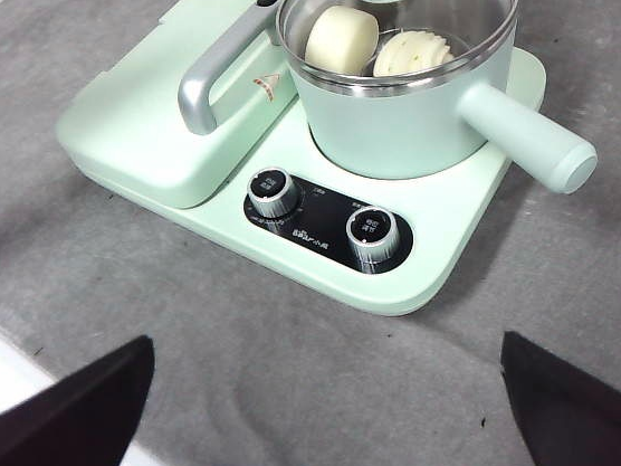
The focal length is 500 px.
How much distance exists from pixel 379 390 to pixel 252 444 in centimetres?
9.1

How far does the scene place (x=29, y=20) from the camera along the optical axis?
0.752 metres

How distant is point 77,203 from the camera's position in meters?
0.508

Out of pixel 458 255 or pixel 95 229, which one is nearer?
pixel 458 255

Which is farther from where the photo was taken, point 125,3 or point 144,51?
point 125,3

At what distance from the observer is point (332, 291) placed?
0.331 metres

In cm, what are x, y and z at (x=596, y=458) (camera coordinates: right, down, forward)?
(4.9, 3.8, 8.4)

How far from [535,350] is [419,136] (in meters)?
0.234

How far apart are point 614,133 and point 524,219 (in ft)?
0.377

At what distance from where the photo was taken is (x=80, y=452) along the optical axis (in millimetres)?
95

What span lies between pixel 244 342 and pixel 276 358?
30mm

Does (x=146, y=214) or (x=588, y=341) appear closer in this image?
(x=588, y=341)

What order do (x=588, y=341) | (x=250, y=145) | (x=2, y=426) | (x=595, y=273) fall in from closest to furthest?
(x=2, y=426) → (x=588, y=341) → (x=595, y=273) → (x=250, y=145)

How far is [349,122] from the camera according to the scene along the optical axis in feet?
1.086

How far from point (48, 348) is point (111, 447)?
0.361 metres

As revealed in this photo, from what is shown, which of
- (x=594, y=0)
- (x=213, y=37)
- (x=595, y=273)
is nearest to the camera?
(x=595, y=273)

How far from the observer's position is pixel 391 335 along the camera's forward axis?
0.357 m

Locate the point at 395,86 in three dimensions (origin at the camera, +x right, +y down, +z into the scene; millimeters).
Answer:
(50, -87, 296)

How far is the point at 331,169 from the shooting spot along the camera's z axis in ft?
1.261

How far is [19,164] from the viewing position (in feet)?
1.852

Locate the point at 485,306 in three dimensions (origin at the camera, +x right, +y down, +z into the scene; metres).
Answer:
(0.124, 0.052, 0.354)

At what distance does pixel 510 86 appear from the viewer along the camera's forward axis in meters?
0.392

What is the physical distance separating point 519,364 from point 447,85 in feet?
0.735
